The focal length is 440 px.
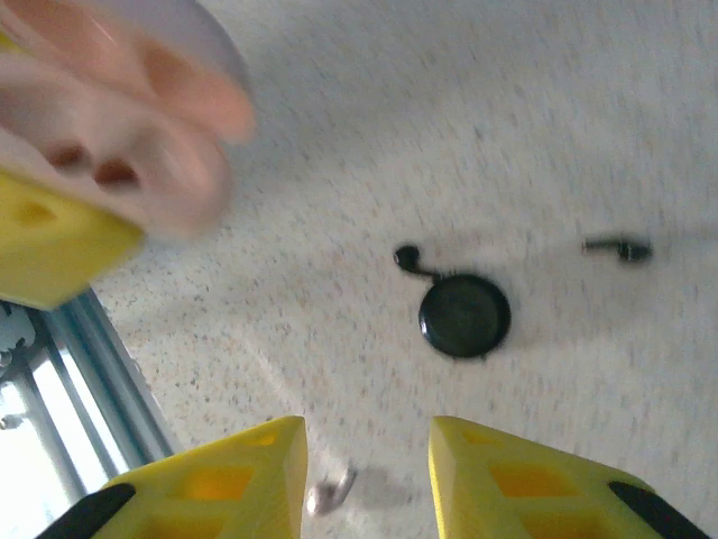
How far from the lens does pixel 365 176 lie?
0.29 meters

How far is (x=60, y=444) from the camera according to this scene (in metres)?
0.32

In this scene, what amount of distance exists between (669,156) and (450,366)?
164 millimetres

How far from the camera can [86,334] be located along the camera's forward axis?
33.8cm

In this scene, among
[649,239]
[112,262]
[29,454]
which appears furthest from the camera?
[29,454]

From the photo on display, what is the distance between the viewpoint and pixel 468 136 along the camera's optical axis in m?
0.27

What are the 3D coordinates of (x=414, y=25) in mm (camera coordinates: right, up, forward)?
(37, 169, 296)

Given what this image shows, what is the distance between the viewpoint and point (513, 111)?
265 mm

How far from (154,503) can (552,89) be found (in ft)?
0.93

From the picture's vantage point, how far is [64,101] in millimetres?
79

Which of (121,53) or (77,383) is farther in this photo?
(77,383)

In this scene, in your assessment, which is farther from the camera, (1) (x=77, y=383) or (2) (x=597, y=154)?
(1) (x=77, y=383)

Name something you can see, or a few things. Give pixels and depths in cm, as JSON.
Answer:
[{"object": "black round disc", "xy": [465, 318], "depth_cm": 23.3}]

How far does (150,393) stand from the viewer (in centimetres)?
30.9

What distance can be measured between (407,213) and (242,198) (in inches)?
4.76

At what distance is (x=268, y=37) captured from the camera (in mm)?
332

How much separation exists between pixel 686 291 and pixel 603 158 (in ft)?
0.27

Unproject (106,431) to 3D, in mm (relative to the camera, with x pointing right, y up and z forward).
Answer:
(-184, -114, 314)
